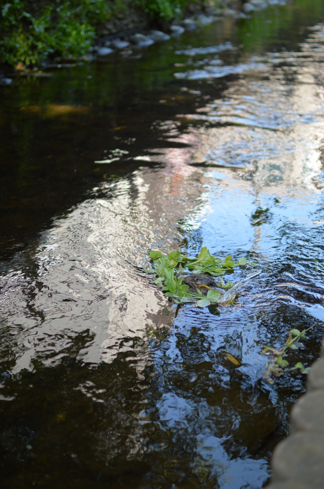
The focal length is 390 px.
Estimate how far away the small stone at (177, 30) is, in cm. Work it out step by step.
Edges: (170, 29), (184, 29)
Actual size ≈ 38.1 cm
Size in the image = 184 - 170 = 14 px
Distance from the camera = focal length × actual size / size in the image = 390 × 38.1 / 14 = 1061.4 cm
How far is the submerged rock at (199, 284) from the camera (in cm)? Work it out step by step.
Edges: (183, 279), (217, 287)
Actual size ≈ 17.5 cm
Size in the image = √((217 - 183)² + (287 - 279)²) = 35 px
Distance from the camera = focal length × actual size / size in the image = 390 × 17.5 / 35 = 195.0 cm
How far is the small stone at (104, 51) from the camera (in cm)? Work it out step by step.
Edges: (96, 51), (113, 51)
Actual size ≈ 33.3 cm
Size in the image = 113 - 96 = 17 px
Distance from the camera = focal length × actual size / size in the image = 390 × 33.3 / 17 = 763.9 cm
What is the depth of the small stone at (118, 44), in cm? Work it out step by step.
Edges: (111, 42), (128, 45)
Actual size ≈ 39.0 cm
Size in the image = √((128 - 111)² + (45 - 42)²) = 17 px
Distance from the camera = focal length × actual size / size in the image = 390 × 39.0 / 17 = 894.7 cm
